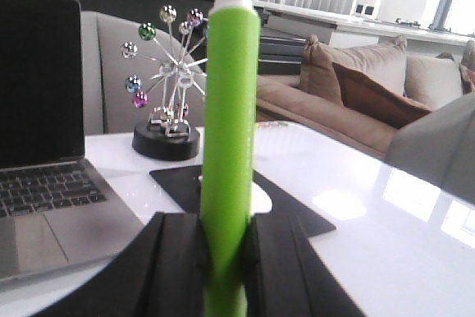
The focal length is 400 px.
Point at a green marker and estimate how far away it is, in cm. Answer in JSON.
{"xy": [235, 21], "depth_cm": 10.6}
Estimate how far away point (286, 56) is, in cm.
195.4
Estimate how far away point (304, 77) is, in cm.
170.0
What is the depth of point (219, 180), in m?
0.109
